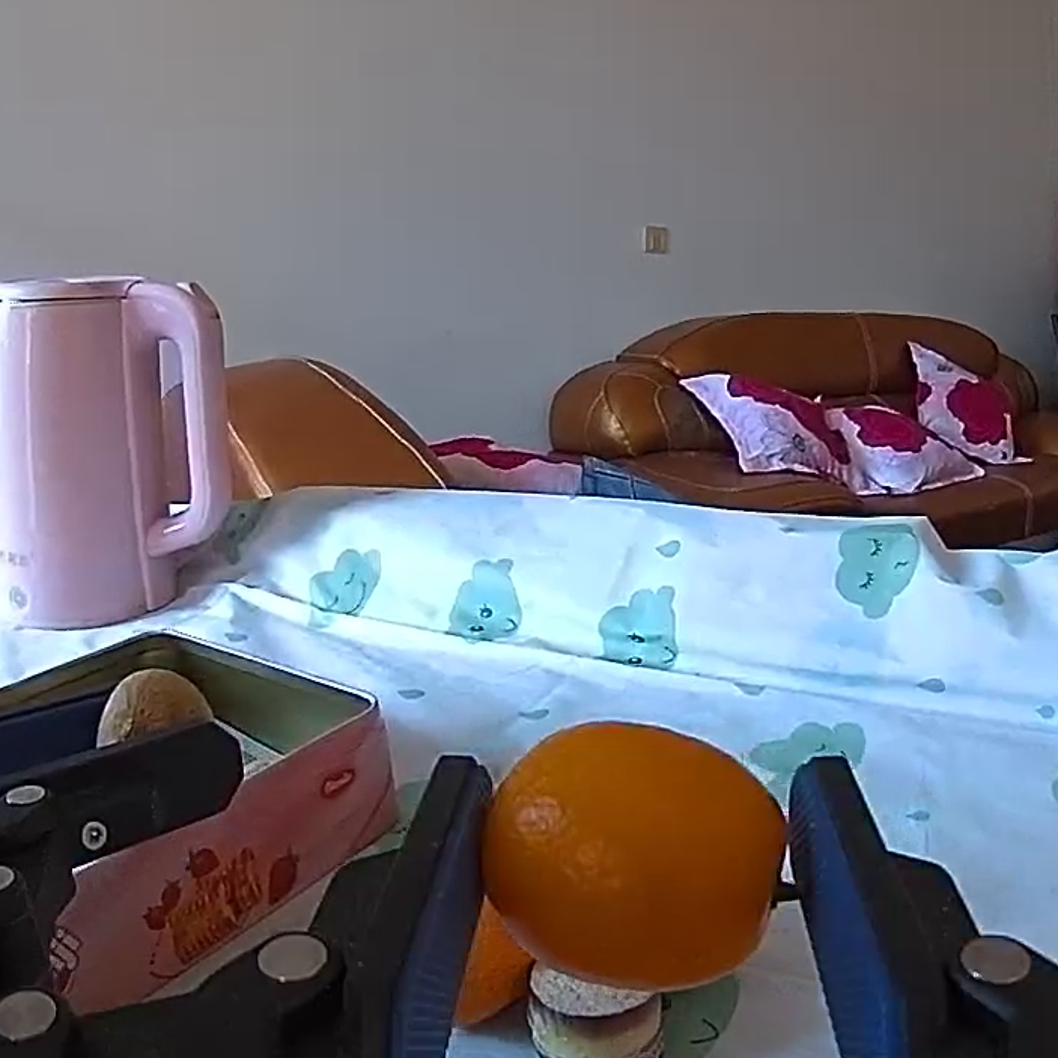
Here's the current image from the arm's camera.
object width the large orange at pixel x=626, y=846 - 4 cm.
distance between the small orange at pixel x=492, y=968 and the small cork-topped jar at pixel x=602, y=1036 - 3 cm.
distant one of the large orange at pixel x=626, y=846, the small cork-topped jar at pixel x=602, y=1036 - The small cork-topped jar.
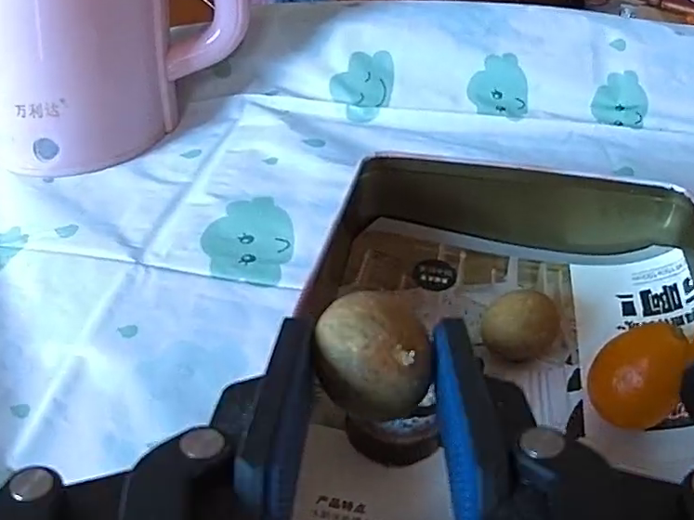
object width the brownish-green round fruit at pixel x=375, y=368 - 2 cm.
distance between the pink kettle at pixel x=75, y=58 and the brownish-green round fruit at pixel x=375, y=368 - 28 cm.
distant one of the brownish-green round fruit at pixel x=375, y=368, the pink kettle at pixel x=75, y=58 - The pink kettle.
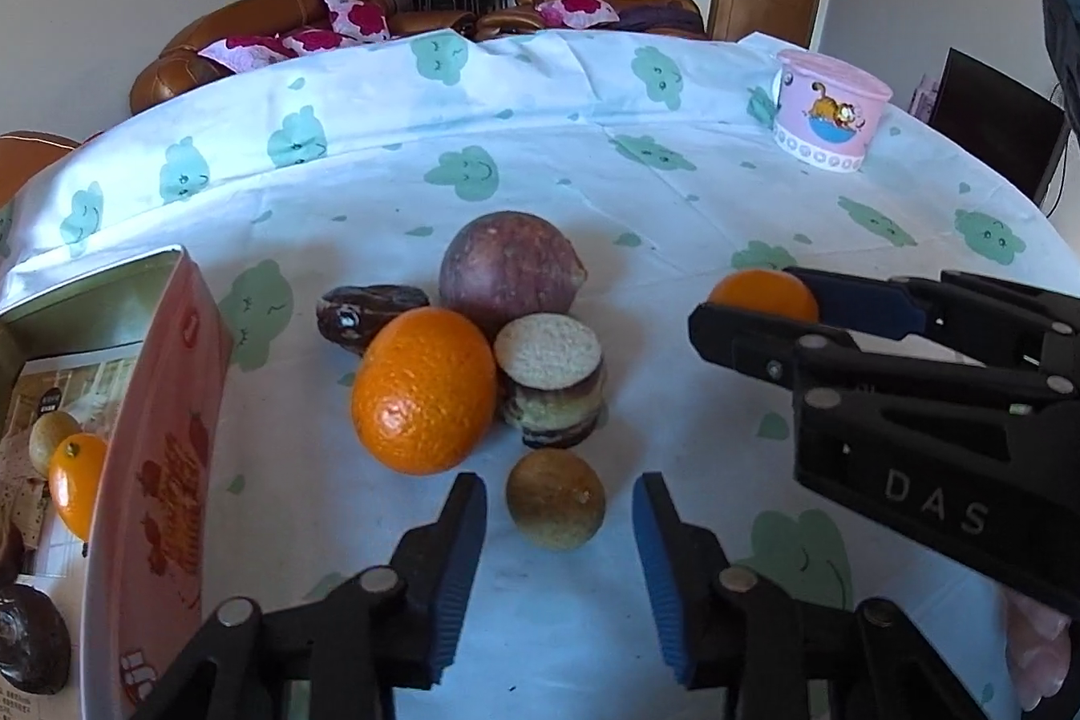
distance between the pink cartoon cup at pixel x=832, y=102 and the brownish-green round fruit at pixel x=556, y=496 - 36 cm.
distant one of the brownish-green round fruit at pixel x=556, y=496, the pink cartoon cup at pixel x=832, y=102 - The pink cartoon cup.
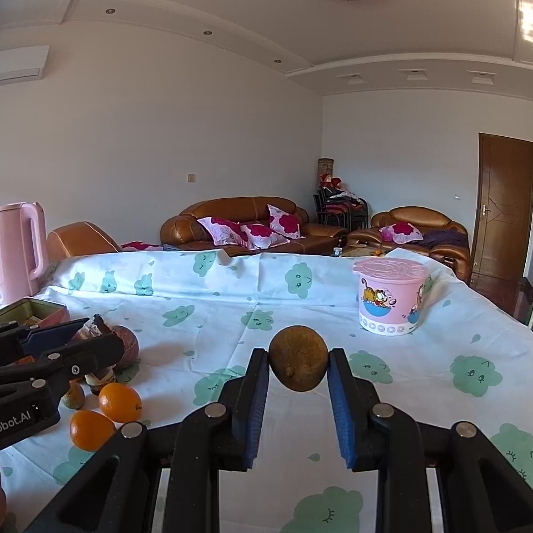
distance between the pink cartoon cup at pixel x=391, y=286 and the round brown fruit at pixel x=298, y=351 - 24 cm.
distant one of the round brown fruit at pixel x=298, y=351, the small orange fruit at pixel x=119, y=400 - The small orange fruit.
